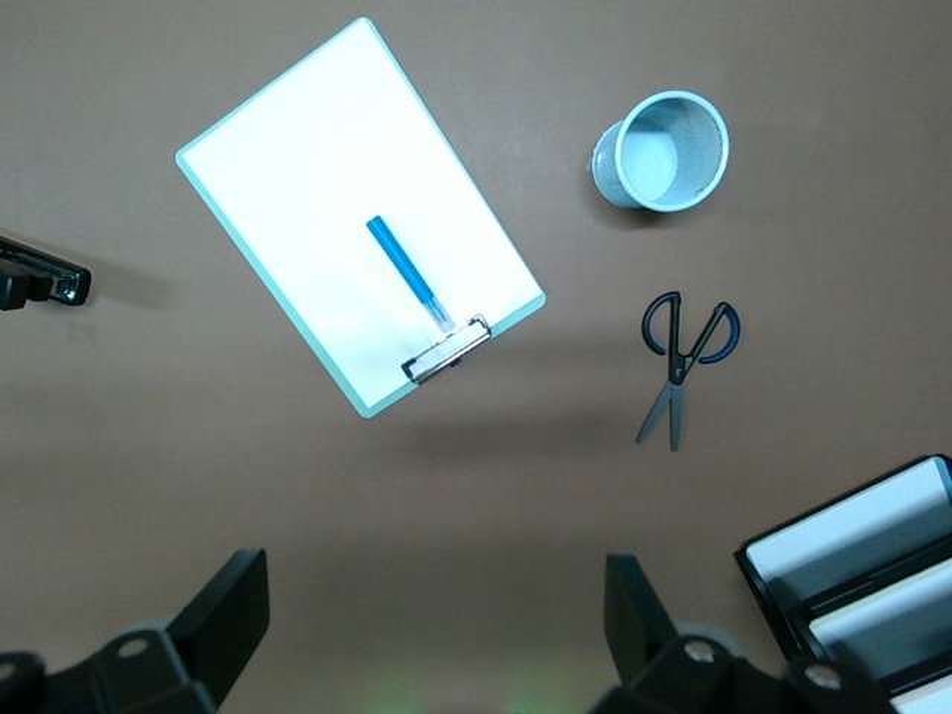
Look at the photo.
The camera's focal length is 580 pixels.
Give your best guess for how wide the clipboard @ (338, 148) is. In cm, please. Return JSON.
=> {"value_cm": 22}
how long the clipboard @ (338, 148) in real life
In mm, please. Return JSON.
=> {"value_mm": 310}
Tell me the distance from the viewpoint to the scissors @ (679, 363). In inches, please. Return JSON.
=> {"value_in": 23}
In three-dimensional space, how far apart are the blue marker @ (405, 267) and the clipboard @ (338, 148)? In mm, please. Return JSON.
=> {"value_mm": 127}
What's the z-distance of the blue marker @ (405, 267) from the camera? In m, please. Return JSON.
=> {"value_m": 0.54}
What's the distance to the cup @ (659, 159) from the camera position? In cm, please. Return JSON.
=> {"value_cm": 53}
